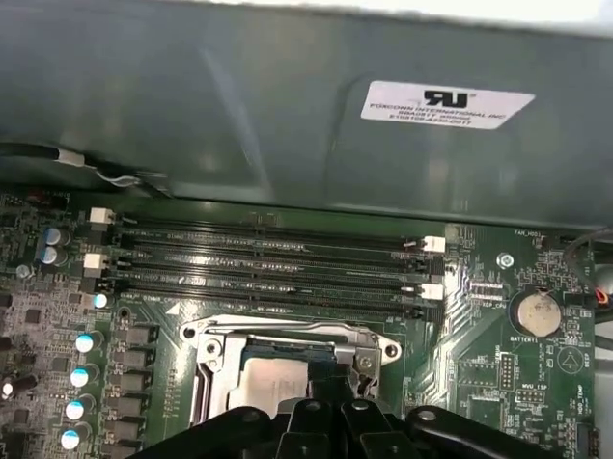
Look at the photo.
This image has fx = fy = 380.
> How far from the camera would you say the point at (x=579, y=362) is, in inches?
The point at (x=579, y=362) sits about 7.0 inches away.
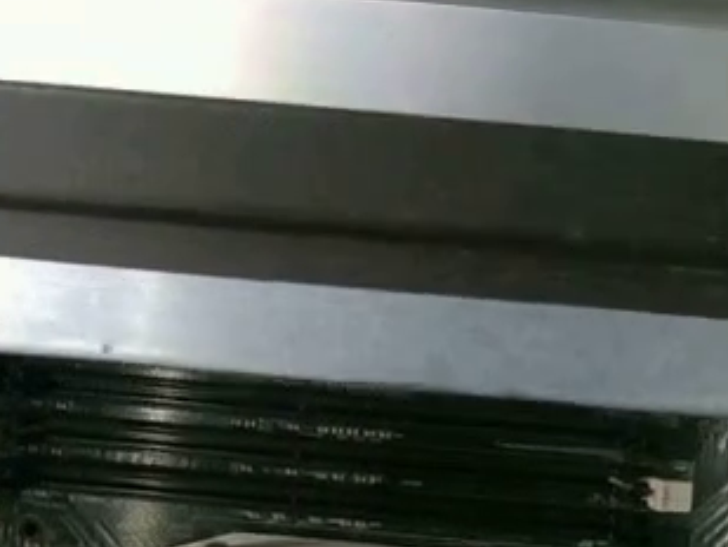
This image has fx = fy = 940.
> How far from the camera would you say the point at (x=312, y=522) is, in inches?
The point at (x=312, y=522) sits about 8.3 inches away.
